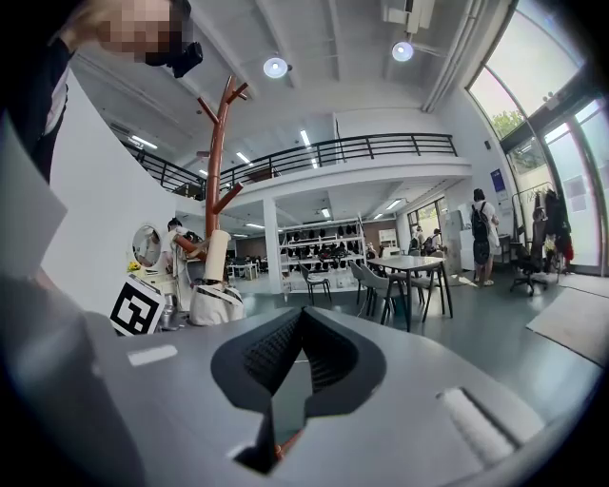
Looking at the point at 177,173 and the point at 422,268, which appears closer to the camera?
the point at 422,268

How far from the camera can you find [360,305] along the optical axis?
6.997 ft

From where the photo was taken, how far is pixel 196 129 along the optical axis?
3336 mm

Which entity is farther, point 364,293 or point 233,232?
point 233,232

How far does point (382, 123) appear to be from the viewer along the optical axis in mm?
3063

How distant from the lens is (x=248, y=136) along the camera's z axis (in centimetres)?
402.5

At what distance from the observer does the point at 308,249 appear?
11.557 feet

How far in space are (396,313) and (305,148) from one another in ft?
12.955

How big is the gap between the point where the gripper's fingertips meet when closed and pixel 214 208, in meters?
0.300

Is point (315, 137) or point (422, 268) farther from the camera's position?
point (315, 137)

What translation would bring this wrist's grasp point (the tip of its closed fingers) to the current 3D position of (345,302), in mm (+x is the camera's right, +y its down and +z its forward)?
(733, 1093, 2264)

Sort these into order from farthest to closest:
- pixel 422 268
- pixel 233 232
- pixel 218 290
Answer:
pixel 233 232 → pixel 422 268 → pixel 218 290

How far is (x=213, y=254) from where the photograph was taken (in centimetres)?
21.5

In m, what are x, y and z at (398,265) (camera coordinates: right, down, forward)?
(1.082, 0.317, 1.480)

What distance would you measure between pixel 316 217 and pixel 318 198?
1.550 meters

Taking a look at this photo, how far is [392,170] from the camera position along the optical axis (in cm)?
267.5

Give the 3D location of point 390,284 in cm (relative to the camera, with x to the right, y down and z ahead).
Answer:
(89.1, 48.3, 132.6)

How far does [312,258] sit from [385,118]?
4.442 metres

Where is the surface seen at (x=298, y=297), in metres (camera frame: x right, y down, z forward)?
(-0.145, 1.261, 2.942)

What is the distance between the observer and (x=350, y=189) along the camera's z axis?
3303 mm

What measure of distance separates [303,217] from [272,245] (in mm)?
2372

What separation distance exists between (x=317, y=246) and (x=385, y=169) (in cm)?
236.2

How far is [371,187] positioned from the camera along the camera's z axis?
10.735ft

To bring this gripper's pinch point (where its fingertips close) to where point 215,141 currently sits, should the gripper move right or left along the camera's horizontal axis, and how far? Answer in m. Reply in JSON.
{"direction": "left", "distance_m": 0.239}

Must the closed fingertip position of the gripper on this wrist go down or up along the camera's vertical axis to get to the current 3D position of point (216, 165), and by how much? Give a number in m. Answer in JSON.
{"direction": "up", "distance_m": 0.241}

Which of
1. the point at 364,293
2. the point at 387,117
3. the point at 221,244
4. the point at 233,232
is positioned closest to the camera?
the point at 221,244

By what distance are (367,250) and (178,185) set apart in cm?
556.6
